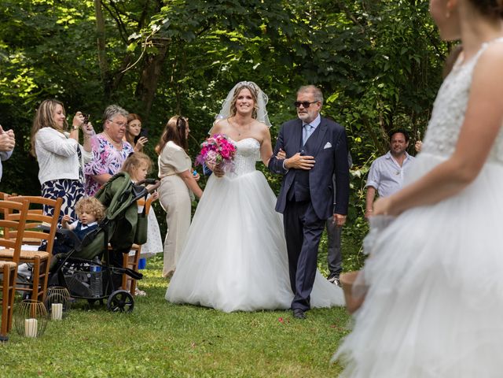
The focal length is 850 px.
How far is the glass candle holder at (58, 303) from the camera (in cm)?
768.0
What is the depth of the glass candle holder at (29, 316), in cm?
646.5
